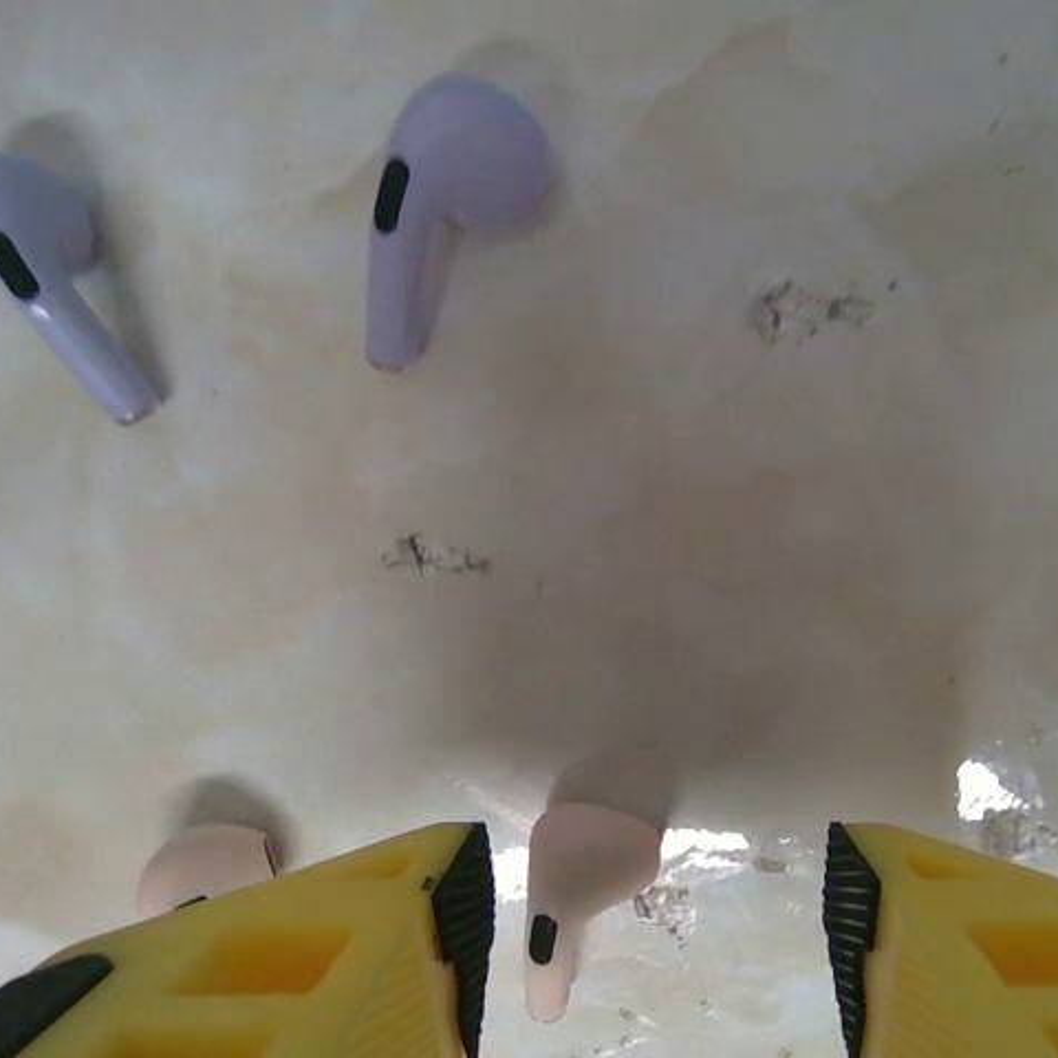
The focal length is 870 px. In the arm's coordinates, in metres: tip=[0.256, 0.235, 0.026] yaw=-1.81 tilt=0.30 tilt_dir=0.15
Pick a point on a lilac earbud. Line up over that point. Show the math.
Lilac earbud: at (470, 164)
Spot straight below the gripper: (676, 789)
Error right in the picture: about -0.020 m
Error up in the picture: about 0.073 m
Picture right, in the arm's axes = (cos(yaw), sin(yaw)) = (cos(-1.81), sin(-1.81)) = (-0.237, -0.972)
Picture up, in the arm's axes = (-sin(yaw), cos(yaw)) = (0.972, -0.237)
Move = error right * picture right + error up * picture up = -0.020 * (-0.237, -0.972) + 0.073 * (0.972, -0.237) = (0.076, 0.002) m
Goal = tip + move = (0.256, 0.235) + (0.076, 0.002) = (0.332, 0.237) m
Distance to move = sqrt(0.076^2 + 0.002^2) = 0.076 m
Lined up before the move (within 0.02 m)? 0.076 >= 0.02, so no
